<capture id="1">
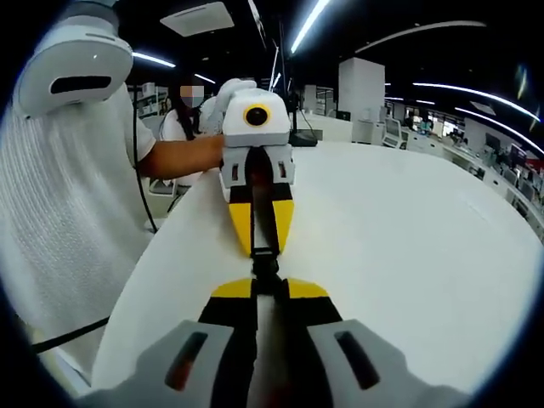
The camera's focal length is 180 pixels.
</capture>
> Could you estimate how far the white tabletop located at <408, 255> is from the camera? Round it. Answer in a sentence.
The camera is separated from the white tabletop located at <408, 255> by 14 cm.
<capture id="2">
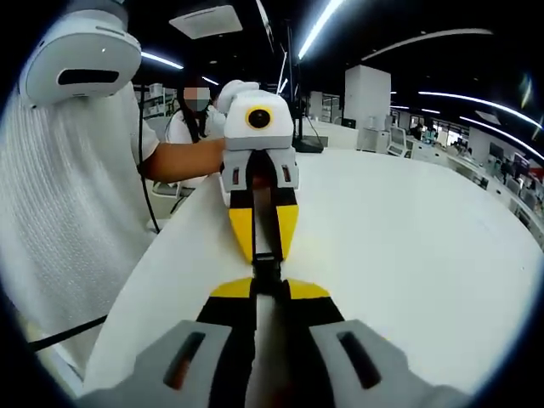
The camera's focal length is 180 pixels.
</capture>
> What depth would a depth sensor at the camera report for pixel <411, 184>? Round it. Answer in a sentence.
The scene depth at pixel <411, 184> is 33 cm.
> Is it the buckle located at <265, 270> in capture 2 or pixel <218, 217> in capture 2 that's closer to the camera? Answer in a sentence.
Of pixel <218, 217> in capture 2 and the buckle located at <265, 270> in capture 2, the one nearer the lens is the buckle located at <265, 270> in capture 2.
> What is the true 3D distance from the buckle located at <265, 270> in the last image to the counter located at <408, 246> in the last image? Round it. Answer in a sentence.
The 3D distance between the buckle located at <265, 270> in the last image and the counter located at <408, 246> in the last image comes to 16 cm.
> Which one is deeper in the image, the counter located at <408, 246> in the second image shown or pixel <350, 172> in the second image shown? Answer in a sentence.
Of the two, pixel <350, 172> in the second image shown and the counter located at <408, 246> in the second image shown, the farther is pixel <350, 172> in the second image shown.
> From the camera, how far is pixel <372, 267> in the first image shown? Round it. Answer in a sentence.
Pixel <372, 267> in the first image shown is at a depth of 14 cm.
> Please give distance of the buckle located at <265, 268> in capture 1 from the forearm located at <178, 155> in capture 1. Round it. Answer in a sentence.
The distance from the buckle located at <265, 268> in capture 1 to the forearm located at <178, 155> in capture 1 is 30 cm.
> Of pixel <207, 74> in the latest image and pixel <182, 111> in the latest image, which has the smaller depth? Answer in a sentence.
Out of pixel <207, 74> in the latest image and pixel <182, 111> in the latest image, closest to the camera is pixel <182, 111> in the latest image.
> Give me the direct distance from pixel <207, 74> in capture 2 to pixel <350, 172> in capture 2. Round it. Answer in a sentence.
Taking depth into account, pixel <207, 74> in capture 2 and pixel <350, 172> in capture 2 are 628 cm apart.
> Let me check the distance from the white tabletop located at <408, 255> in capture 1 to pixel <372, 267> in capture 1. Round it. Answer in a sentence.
In the real scene, the white tabletop located at <408, 255> in capture 1 and pixel <372, 267> in capture 1 are separated by 5 cm, point to point.
